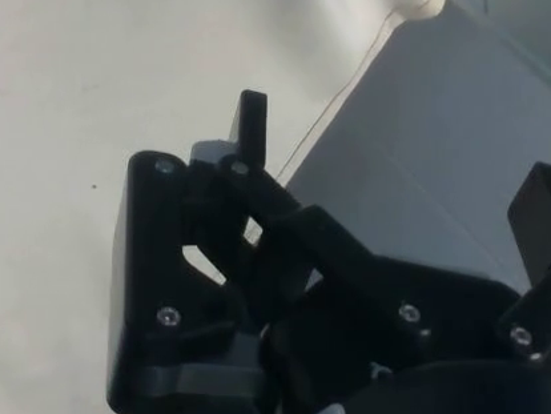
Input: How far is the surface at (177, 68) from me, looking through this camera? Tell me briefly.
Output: The camera is 0.61 m from the surface at (177, 68).
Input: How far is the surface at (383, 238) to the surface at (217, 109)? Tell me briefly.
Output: Estimated: 0.85 m.
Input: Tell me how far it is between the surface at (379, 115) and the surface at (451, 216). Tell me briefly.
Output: It's about 0.24 m.
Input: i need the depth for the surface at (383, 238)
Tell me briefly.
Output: It's 1.47 m away.
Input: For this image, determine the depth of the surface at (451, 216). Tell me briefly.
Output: The camera is 1.39 m from the surface at (451, 216).
